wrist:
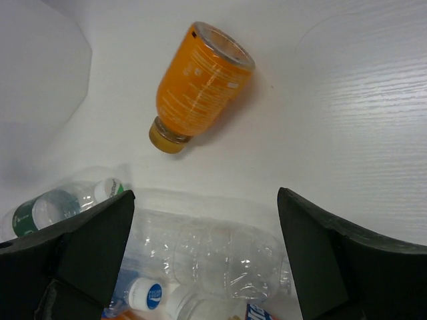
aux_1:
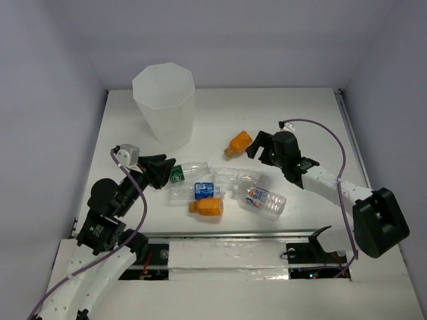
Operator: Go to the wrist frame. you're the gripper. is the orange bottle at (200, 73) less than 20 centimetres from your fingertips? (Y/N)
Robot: Y
